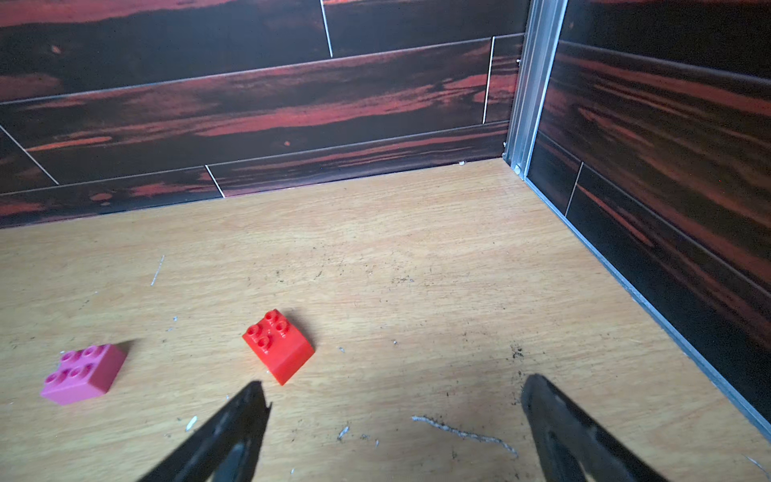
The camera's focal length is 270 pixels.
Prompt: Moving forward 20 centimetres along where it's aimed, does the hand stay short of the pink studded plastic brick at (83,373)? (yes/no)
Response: no

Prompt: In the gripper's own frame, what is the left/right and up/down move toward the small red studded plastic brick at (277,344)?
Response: 8.7 centimetres left / 7.5 centimetres down

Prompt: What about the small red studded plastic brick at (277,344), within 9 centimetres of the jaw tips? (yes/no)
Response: no

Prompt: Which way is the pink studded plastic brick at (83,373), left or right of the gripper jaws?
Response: left

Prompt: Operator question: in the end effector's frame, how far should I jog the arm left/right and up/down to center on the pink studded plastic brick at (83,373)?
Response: 23.4 centimetres left / 9.0 centimetres down

